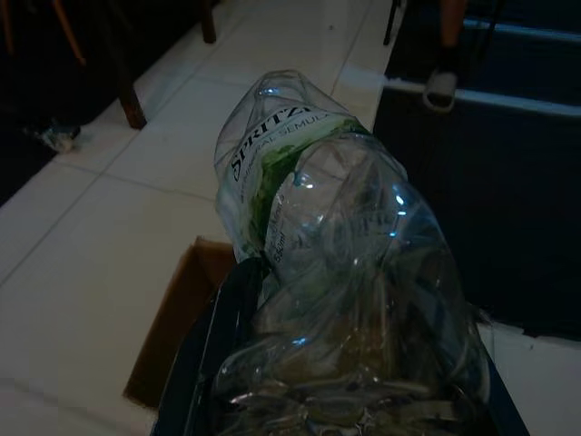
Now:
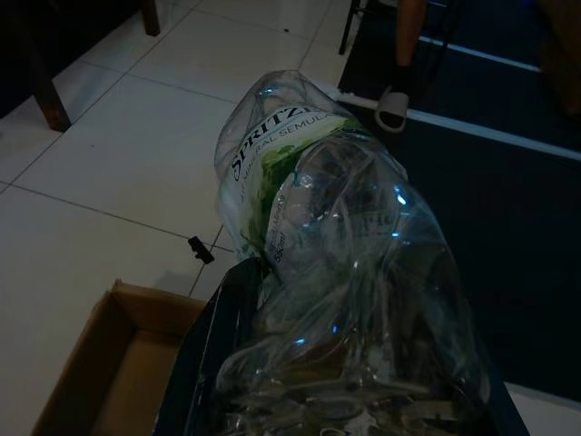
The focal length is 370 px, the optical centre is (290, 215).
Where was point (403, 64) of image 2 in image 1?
[449, 44]
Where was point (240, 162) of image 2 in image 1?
on the gripper
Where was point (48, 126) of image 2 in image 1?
[129, 125]
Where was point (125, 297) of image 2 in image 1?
[204, 252]
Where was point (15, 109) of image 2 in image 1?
[102, 113]
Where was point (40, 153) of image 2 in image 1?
[123, 148]
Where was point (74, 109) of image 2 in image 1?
[149, 109]
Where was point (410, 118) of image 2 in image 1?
[459, 98]
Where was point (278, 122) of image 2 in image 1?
on the gripper
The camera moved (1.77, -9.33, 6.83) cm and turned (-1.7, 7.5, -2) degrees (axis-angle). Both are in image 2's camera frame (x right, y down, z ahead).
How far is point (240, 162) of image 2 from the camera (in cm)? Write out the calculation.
Same point in image 1: it moves with the camera, so can't triangulate
Depth by eye ≈ 11.0 cm
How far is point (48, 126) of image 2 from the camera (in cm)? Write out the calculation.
Same point in image 1: (129, 125)
Lens distortion: small
Without the rotation = (129, 125) rotated by (1.7, -7.5, 2) degrees = (70, 100)
Parallax in y = 100 − 126 = -26 px
Pixels from centre = 100 − 215 = -115 px
Depth = (focal length × move down − pixels from centre × move ahead) / parallax = (370 × (-9.33) − (-115) × 6.83) / (-26) = (-3452.1 − (-785.45)) / (-26) = -2666.65 / (-26) = 102.6 cm
